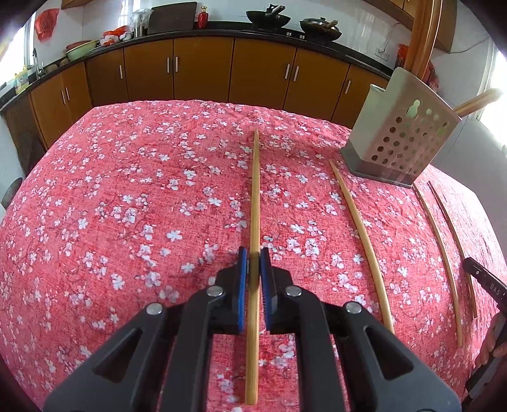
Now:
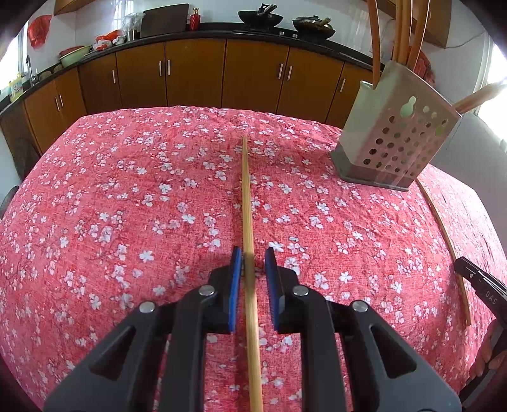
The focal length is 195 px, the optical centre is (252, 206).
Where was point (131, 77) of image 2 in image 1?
[138, 73]
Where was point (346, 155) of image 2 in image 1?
[355, 151]
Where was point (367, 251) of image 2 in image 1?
[376, 237]
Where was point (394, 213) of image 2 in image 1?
[398, 206]
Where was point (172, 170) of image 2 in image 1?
[196, 157]
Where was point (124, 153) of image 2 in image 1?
[145, 141]
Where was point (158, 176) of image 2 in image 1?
[182, 163]
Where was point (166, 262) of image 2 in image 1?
[195, 241]
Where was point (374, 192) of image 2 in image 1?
[380, 187]
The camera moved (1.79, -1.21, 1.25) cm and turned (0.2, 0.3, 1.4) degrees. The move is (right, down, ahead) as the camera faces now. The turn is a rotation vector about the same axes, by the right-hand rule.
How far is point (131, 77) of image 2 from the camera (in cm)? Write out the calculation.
Same point in image 1: (138, 73)
Lens distortion: too large to triangulate
Depth by eye ≈ 90.3 cm
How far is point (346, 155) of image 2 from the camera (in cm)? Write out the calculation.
Same point in image 1: (355, 151)
Lens distortion: too large to triangulate
Depth by eye ≈ 20.0 cm
